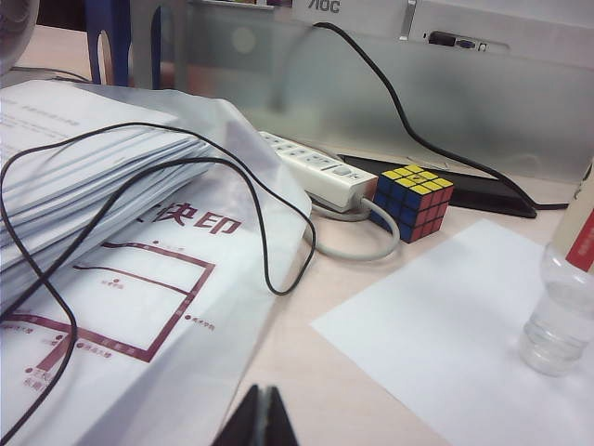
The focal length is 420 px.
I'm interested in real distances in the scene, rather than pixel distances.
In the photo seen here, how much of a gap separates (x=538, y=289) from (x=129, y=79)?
1.650 ft

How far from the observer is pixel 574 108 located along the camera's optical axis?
598mm

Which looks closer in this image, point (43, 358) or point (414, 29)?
point (43, 358)

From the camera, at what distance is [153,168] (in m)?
0.352

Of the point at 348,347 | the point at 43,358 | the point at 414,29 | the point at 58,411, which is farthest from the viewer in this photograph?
the point at 414,29

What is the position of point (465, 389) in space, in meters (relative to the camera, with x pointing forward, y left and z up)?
(0.288, -0.109, -0.113)

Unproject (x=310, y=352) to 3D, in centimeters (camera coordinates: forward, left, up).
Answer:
(30.0, -0.4, -9.1)

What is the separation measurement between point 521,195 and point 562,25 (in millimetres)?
317

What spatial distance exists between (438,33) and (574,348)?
23.10 inches

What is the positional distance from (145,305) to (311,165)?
0.853 feet

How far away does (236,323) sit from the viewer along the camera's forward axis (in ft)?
0.967

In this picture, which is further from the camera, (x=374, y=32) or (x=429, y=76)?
(x=374, y=32)

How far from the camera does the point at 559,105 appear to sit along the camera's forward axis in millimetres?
600

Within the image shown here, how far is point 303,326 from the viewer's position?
0.321 metres

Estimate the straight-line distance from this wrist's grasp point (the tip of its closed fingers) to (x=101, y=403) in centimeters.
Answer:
17.1

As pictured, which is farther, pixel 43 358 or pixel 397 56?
pixel 397 56

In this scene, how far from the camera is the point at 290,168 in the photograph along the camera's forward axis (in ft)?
1.608

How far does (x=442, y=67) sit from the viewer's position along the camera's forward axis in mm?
593

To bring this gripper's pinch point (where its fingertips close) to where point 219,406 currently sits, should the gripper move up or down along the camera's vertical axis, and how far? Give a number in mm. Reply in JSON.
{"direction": "down", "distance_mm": 71}

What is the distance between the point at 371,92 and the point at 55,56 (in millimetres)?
679

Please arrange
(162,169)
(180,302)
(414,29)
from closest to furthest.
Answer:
1. (180,302)
2. (162,169)
3. (414,29)

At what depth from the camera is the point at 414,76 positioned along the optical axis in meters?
0.603

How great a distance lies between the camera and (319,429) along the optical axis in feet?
0.822

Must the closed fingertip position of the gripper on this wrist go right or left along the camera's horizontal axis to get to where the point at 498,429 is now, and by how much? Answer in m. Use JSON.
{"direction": "right", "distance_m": 0.131}

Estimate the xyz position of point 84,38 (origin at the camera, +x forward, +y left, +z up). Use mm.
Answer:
(1035, 538, 453)

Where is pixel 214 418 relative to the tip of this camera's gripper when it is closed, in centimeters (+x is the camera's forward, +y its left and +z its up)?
(15.1, 4.3, -7.5)

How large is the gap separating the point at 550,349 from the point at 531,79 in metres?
0.432
